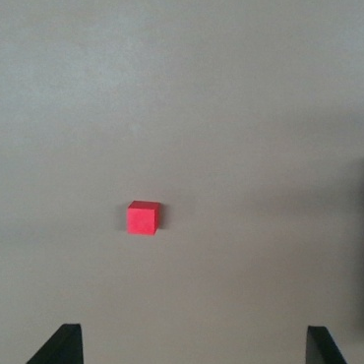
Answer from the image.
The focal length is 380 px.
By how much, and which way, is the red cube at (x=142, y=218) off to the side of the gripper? Left 8.2 cm.
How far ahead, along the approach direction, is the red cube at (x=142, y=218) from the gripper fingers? About 31.6 cm.
